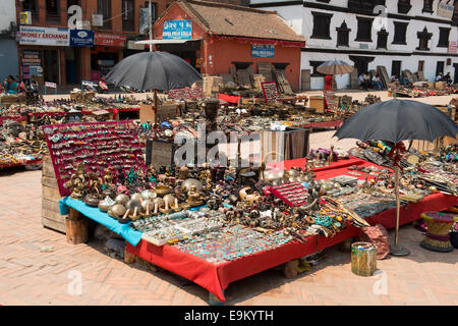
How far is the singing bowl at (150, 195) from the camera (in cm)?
645.7
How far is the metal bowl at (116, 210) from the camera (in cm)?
591.0
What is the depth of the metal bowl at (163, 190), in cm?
663.7
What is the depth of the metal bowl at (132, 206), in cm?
602.0
